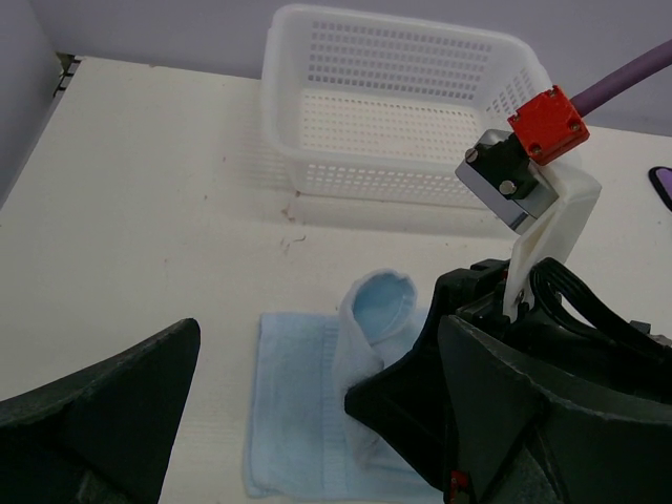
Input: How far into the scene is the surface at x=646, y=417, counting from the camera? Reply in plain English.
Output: The z-distance from the camera to the surface at x=646, y=417 is 6.0 cm.
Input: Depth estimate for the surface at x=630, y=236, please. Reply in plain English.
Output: The camera sees the surface at x=630, y=236 at a depth of 54.4 cm.
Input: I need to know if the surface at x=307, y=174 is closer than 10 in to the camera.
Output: no
